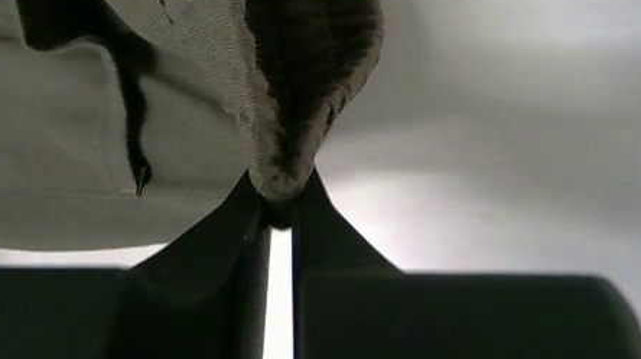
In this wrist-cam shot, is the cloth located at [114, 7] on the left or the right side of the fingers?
left
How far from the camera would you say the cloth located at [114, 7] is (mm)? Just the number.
214
